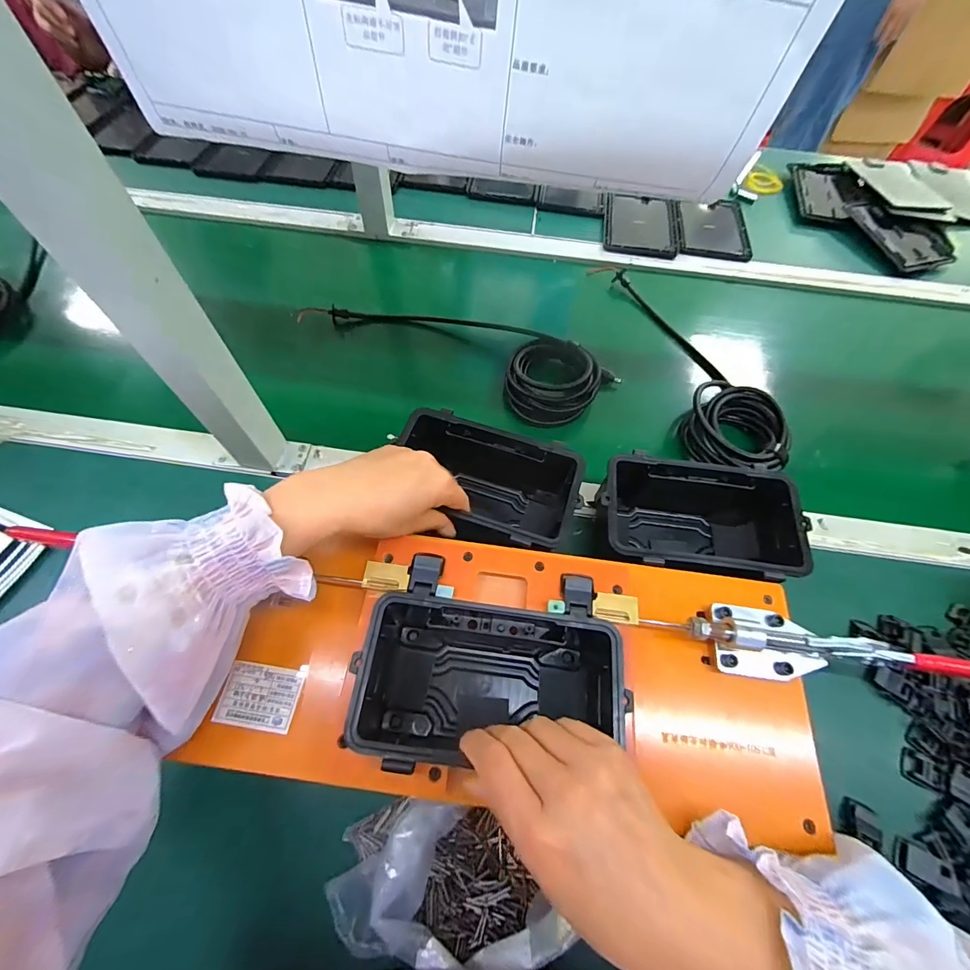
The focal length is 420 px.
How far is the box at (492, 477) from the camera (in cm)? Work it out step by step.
Edge pixels: (396, 441), (578, 498)
True span ≈ 19.2 cm
Span in pixels = √((578 − 396)² + (498 − 441)²) = 191 px
Depth = focal length × true span / span in pixels = 420 × 19.2 / 191 = 42.2 cm
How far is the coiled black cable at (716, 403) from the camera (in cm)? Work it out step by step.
Edge pixels: (610, 282), (789, 434)
True span ≈ 31.3 cm
Span in pixels = √((789 − 610)² + (434 − 282)²) = 235 px
Depth = focal length × true span / span in pixels = 420 × 31.3 / 235 = 55.9 cm
